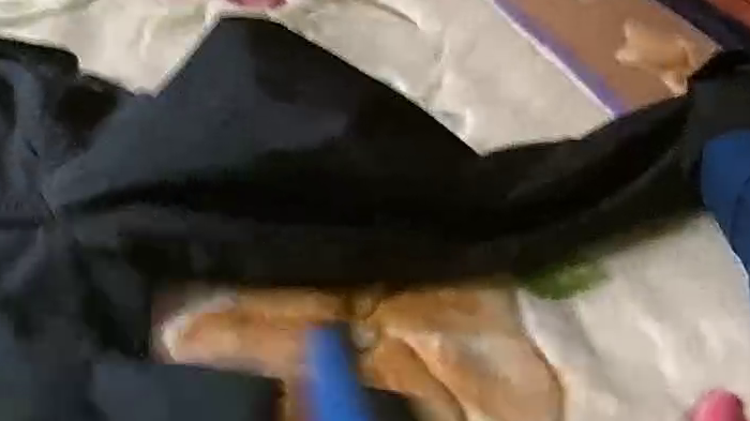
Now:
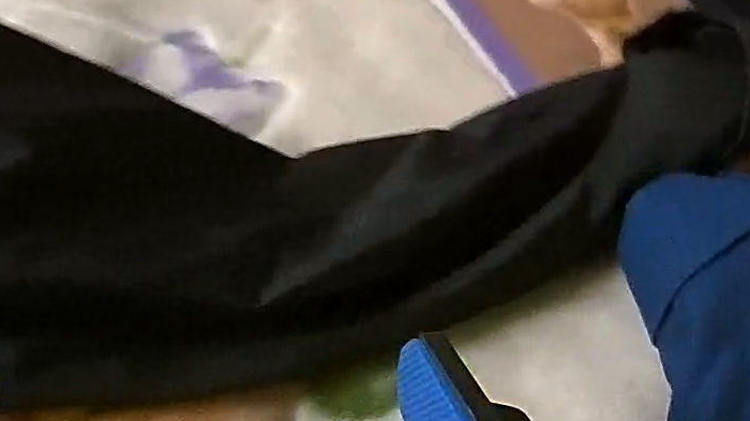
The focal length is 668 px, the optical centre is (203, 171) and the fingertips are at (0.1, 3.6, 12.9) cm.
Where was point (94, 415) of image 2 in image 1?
[391, 291]
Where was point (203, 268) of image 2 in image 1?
[472, 181]
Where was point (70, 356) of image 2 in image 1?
[384, 249]
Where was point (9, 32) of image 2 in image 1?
[319, 50]
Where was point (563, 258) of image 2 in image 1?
[665, 204]
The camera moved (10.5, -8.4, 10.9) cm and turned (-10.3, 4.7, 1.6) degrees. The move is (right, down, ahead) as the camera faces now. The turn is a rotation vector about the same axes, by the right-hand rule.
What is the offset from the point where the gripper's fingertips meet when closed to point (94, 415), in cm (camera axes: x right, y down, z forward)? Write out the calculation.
Match in image 1: (391, 291)
Lens distortion: large, but it mostly cancels out here
Corrected for the turn = (391, 291) rotated by (10.3, -4.7, -1.6) degrees = (332, 164)
Shift in y = 164 - 415 = -251 px
Pixels from centre = 164 - 171 = -7 px
Depth = (focal length * move down - pixels from centre * move ahead) / shift = (668 * (-8.4) - (-7) * 10.9) / (-251) = (-5611.2 - (-76.3)) / (-251) = -5534.9 / (-251) = 22.1 cm
Right of the camera ≈ -3.8 cm
Down from the camera ≈ 8.5 cm
Offset = (right, down, depth) - fingertips = (-3.8, 8.5, 22.1) - (0.1, 3.6, 12.9) = (-3.9, 4.9, 9.2) cm
Would the fingertips close on that exact spot? no
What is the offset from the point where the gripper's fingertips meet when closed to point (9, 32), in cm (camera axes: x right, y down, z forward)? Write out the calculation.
Match in image 1: (319, 50)
Lens distortion: small
Corrected for the turn = (319, 50) rotated by (10.3, -4.7, -1.6) degrees = (262, -80)
Shift in x = 262 - 9 = 253 px
Pixels from centre = 262 - 203 = 59 px
Depth = (focal length * move right - pixels from centre * move ahead) / shift = (668 * 10.5 - 59 * 10.9) / 253 = (7014 - 643.1) / 253 = 6370.9 / 253 = 25.2 cm
Right of the camera ≈ -7.7 cm
Down from the camera ≈ -5.5 cm
Offset = (right, down, depth) - fingertips = (-7.7, -5.5, 25.2) - (0.1, 3.6, 12.9) = (-7.8, -9.1, 12.3) cm
Would the fingertips close on that exact spot? no
